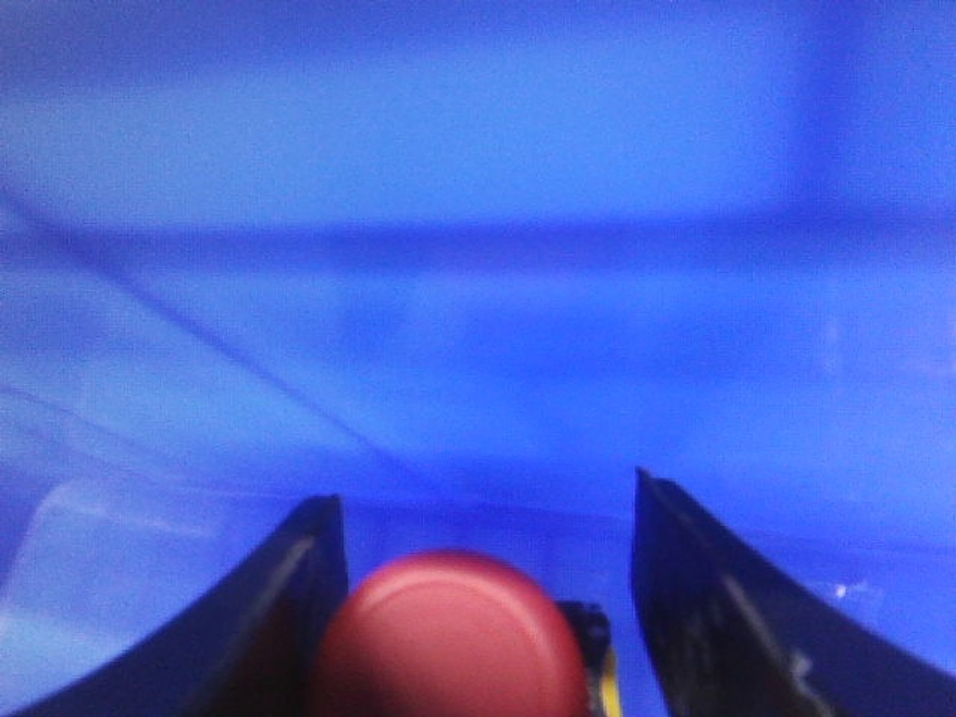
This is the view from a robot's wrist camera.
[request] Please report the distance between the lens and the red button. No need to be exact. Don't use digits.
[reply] Ten centimetres
